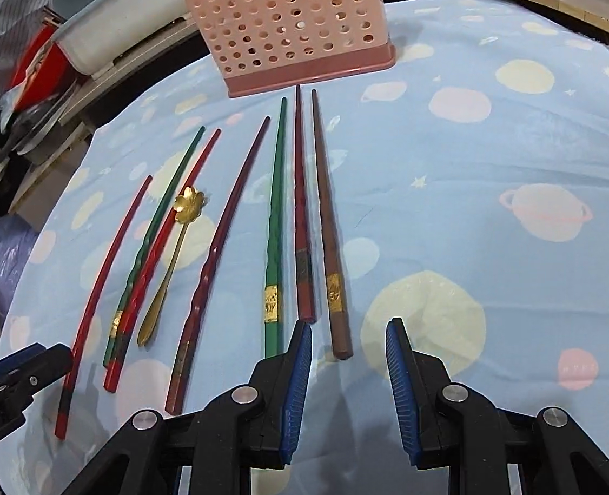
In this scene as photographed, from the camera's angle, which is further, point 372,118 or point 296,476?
point 372,118

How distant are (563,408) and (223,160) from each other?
0.276 meters

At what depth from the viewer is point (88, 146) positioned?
2.196 ft

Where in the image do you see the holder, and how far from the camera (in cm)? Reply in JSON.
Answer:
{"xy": [286, 14], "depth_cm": 25.2}

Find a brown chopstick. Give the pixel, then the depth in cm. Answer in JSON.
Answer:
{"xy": [330, 237], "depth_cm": 17.7}

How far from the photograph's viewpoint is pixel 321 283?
0.165 metres

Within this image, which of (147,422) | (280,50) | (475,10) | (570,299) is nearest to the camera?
(147,422)

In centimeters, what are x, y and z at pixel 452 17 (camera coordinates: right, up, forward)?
(17.8, 29.7, 32.4)

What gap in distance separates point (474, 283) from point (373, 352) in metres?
0.055

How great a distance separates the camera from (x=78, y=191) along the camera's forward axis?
1.203ft

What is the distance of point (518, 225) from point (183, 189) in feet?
0.770

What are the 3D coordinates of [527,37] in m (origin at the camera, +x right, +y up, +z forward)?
(0.237, 0.238, 0.255)

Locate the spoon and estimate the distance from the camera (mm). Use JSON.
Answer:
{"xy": [189, 206], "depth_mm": 232}

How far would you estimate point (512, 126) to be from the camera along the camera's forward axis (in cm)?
18.3

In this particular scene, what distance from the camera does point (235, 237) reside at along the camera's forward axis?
206 millimetres

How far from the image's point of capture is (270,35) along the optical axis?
27.3cm

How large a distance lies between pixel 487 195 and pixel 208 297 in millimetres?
165

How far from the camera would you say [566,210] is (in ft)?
0.448

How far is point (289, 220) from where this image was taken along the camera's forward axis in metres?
0.198

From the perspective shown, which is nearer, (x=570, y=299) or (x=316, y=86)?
(x=570, y=299)
